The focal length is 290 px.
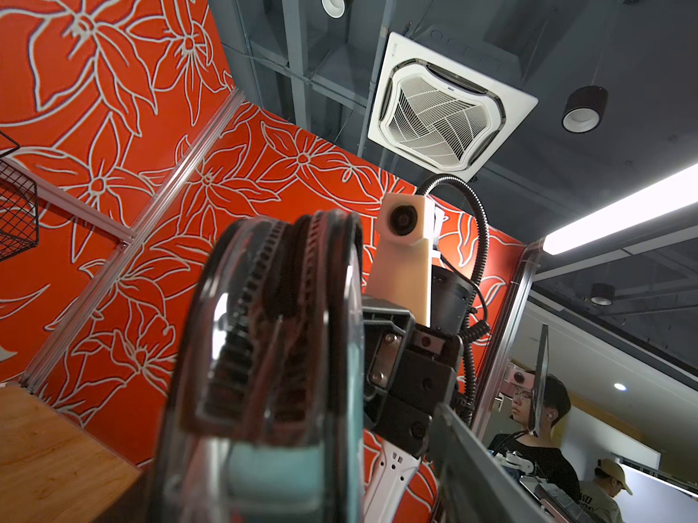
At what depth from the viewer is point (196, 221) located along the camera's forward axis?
0.839 meters

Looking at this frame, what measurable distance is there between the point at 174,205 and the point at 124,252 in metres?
0.182

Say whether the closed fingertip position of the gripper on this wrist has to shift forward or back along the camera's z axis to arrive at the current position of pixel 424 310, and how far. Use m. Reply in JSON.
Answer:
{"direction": "forward", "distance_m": 0.100}

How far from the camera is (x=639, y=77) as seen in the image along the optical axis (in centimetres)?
209.2

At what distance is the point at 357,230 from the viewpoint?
7.7 cm

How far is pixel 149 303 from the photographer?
0.772 metres

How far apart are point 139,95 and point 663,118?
3.220 meters

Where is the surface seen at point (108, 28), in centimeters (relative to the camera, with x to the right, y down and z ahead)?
(-44.9, -40.6, 50.4)

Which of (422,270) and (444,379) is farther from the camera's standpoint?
(422,270)

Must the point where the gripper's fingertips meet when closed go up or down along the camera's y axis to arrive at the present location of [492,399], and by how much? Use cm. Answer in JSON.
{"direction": "down", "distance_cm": 28.0}

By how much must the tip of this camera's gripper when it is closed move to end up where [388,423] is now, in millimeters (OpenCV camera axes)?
(26, 30, 59)

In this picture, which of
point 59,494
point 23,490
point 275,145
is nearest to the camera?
point 23,490

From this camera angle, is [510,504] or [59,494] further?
[59,494]

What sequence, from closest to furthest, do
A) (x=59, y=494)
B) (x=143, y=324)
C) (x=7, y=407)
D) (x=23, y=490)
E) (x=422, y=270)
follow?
(x=422, y=270)
(x=23, y=490)
(x=59, y=494)
(x=7, y=407)
(x=143, y=324)

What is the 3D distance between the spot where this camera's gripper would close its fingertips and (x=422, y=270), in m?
0.126

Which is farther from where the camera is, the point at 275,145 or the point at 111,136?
the point at 275,145

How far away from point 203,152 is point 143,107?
242 millimetres

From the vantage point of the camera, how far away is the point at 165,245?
2.668 ft

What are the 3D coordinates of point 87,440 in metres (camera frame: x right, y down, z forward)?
(-0.556, 0.356, 0.594)

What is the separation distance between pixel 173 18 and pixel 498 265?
3.332 ft

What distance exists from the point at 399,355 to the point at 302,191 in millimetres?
794

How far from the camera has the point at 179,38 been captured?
0.651 m

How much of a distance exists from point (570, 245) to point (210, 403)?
2.851 ft

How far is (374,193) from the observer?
35.80 inches

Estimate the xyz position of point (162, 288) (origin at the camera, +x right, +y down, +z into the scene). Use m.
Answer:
(-0.520, 0.069, 0.785)

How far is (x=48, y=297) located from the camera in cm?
64.5

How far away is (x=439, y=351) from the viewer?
0.175 m
